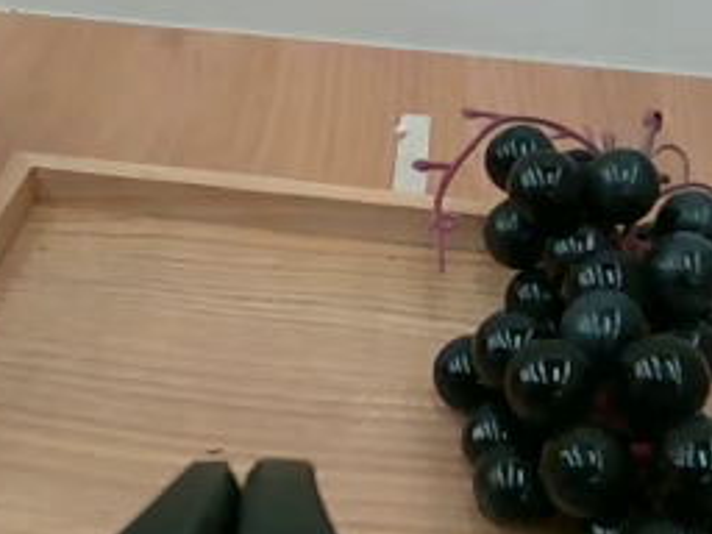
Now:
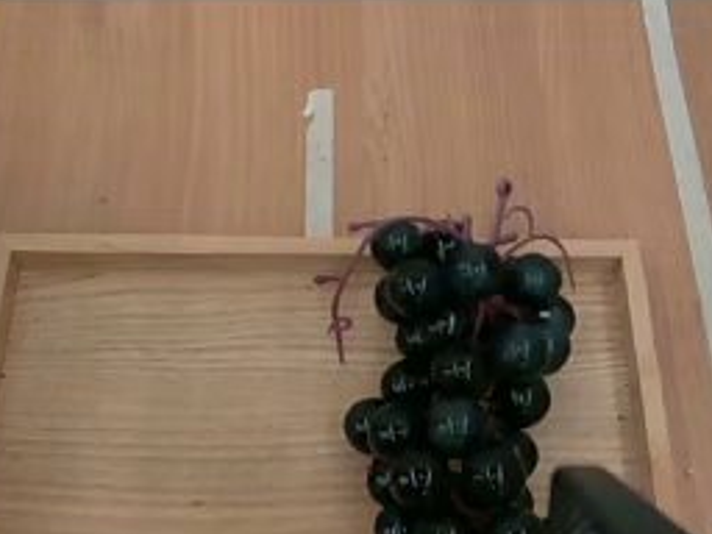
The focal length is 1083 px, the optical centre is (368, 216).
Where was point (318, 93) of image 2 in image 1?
[413, 117]
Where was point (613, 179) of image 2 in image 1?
out of view
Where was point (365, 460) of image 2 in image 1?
[459, 427]
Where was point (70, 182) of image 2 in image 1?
[116, 154]
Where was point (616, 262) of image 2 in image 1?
out of view
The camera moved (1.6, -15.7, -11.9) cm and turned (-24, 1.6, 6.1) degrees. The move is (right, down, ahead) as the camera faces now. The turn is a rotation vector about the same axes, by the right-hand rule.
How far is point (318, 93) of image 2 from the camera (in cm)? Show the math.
Same point in image 1: (413, 117)
Lens distortion: small
Without the rotation = (413, 117) rotated by (24, -1.6, -6.1) degrees = (347, -392)
Shift in y = -392 − 93 = -485 px
Pixels from centre = -392 − 216 = -608 px
Depth = (focal length × move down − pixels from centre × move ahead) ÷ shift = (1083 × (-15.7) − (-608) × (-11.9)) ÷ (-485) = (-17003.1 − 7235.2) ÷ (-485) = -24238.3 ÷ (-485) = 50.0 cm
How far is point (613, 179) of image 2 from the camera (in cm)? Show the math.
Same point in image 1: out of view, so can't triangulate
Depth ≈ 47.7 cm
